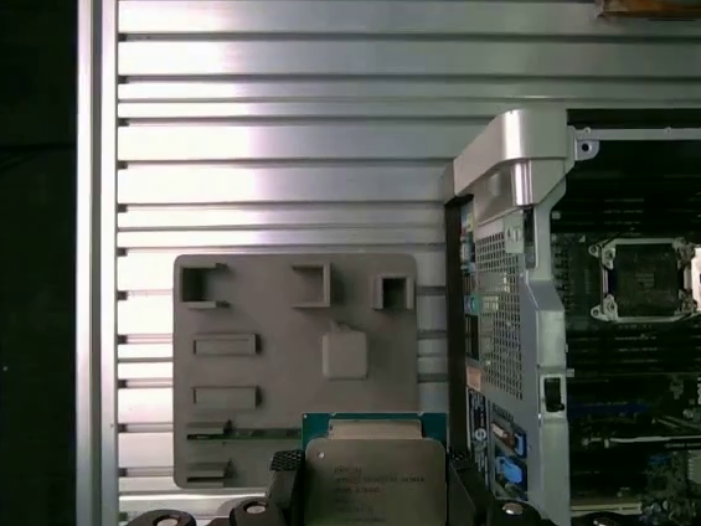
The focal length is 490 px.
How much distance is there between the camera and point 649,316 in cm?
44.0

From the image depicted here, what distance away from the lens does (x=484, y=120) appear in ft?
1.532

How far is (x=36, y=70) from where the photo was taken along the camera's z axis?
126.4 cm

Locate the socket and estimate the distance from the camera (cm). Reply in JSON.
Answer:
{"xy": [644, 279], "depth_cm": 44.1}

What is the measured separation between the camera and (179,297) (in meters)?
0.398

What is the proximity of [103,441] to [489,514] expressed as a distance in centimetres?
42.2

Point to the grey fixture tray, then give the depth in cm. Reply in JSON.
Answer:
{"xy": [261, 312], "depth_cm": 43.9}

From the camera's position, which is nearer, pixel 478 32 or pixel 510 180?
pixel 510 180

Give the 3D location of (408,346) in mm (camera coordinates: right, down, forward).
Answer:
(53, 76, 445)

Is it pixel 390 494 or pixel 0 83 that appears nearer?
pixel 390 494

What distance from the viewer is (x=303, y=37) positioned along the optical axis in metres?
0.465

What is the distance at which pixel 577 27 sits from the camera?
0.478 metres

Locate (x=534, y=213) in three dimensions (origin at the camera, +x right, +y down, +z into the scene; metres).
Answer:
(0.113, -0.030, 0.304)

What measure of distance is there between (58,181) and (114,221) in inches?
39.35

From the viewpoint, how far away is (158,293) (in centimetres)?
44.5

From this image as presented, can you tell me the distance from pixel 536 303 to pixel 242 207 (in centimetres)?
27.5

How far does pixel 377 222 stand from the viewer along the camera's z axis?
1.498 feet

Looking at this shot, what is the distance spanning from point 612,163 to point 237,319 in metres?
0.339

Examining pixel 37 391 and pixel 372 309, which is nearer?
pixel 372 309
